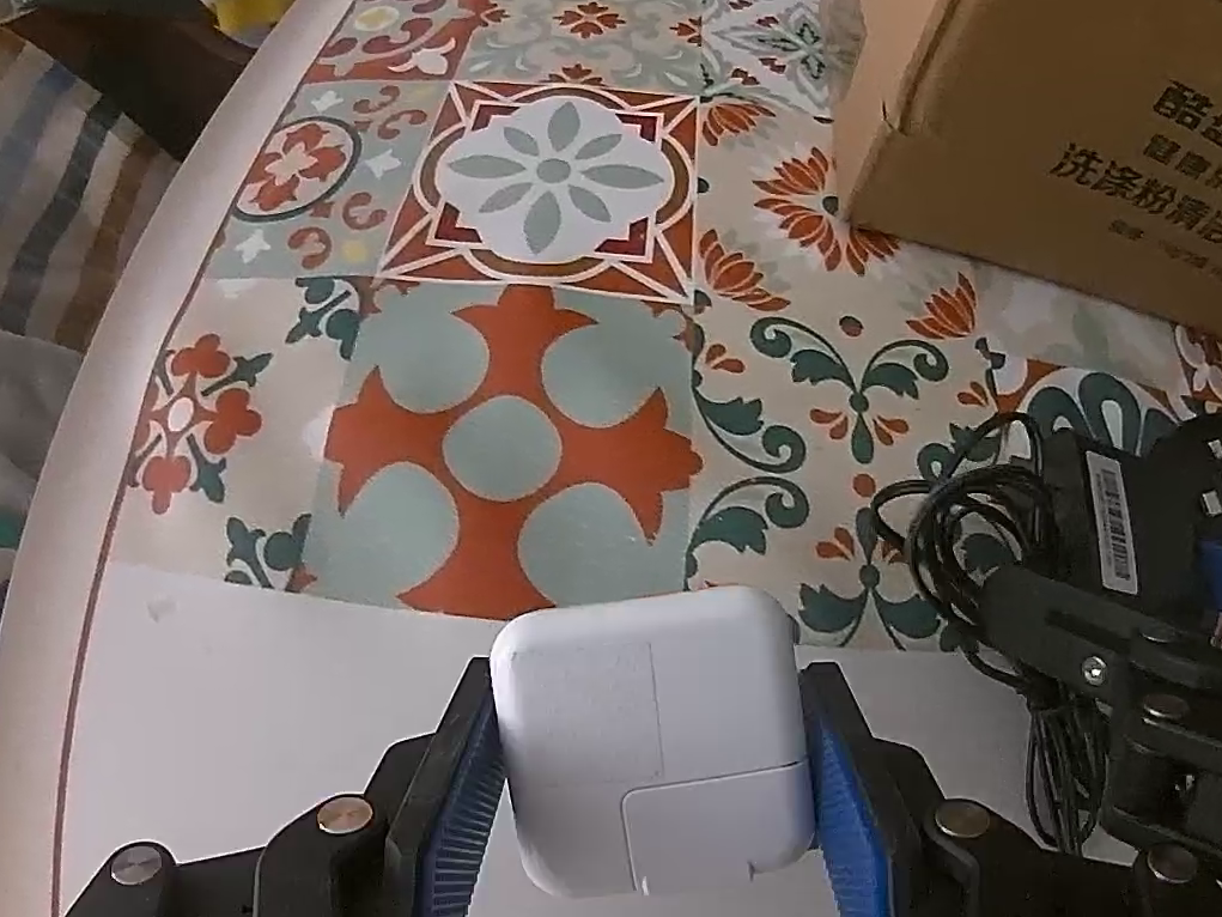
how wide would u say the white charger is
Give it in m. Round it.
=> Roughly 0.04 m.
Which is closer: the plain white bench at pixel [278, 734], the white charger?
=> Going with the white charger.
